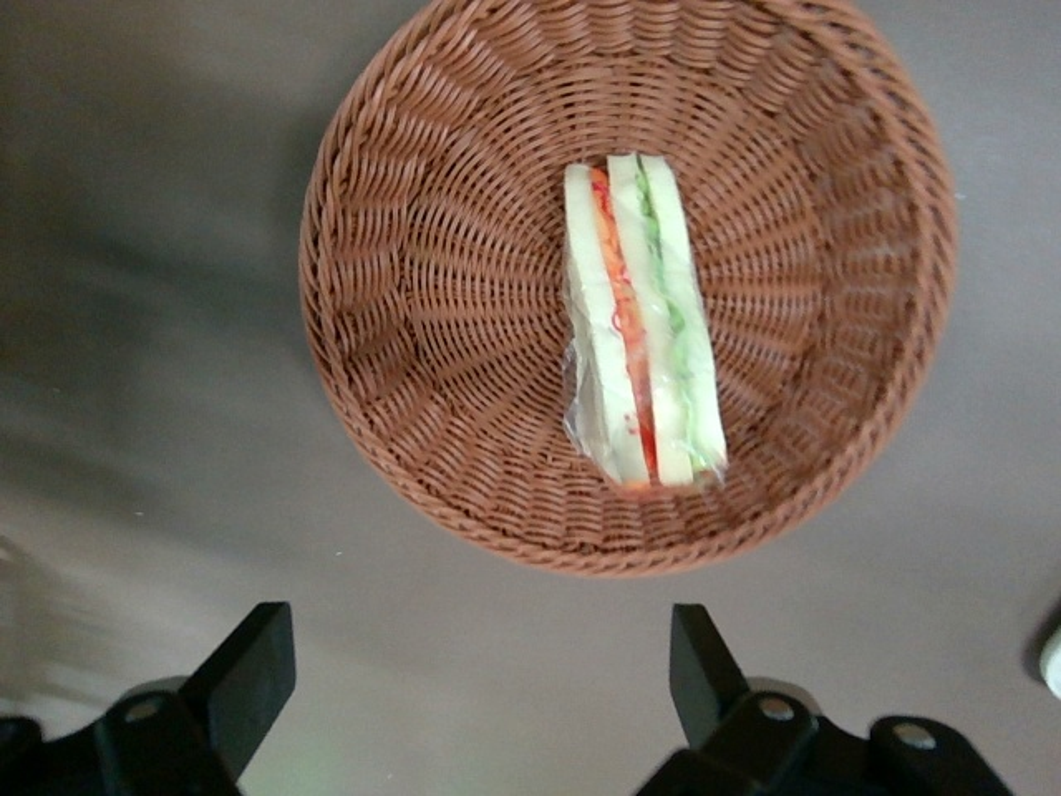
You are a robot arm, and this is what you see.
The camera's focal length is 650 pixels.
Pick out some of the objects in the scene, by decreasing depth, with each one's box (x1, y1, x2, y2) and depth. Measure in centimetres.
- brown wicker basket: [300, 0, 955, 575], 30.4 cm
- wrapped sandwich: [565, 154, 726, 491], 25.1 cm

